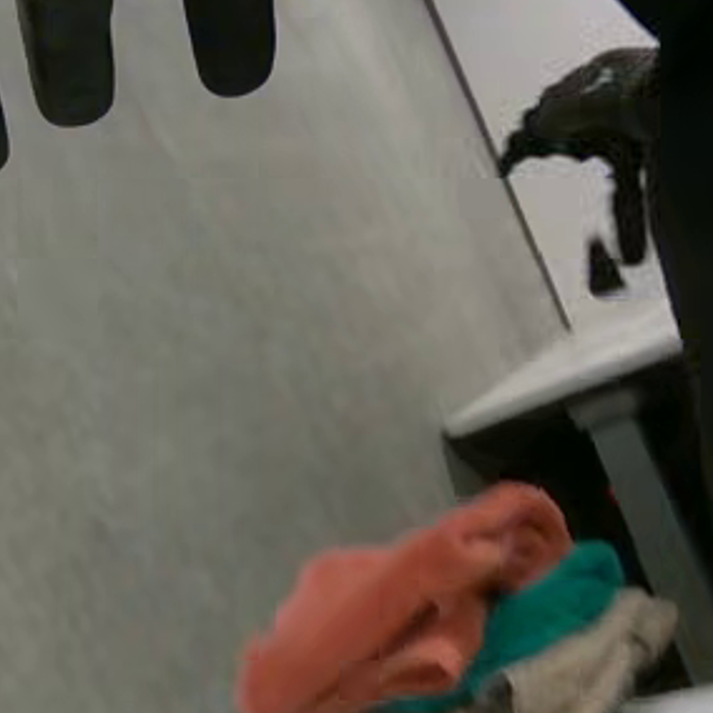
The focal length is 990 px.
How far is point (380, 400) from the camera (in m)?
1.636
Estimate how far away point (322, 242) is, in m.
1.657
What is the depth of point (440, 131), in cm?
236.3
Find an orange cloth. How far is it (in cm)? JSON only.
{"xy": [377, 623], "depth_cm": 61.6}
